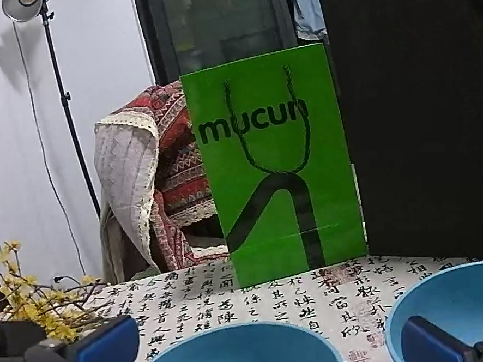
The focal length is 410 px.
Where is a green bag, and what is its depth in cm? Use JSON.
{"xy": [266, 116], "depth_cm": 46.1}
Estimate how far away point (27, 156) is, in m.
1.575
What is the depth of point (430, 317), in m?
0.294
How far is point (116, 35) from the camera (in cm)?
164.6
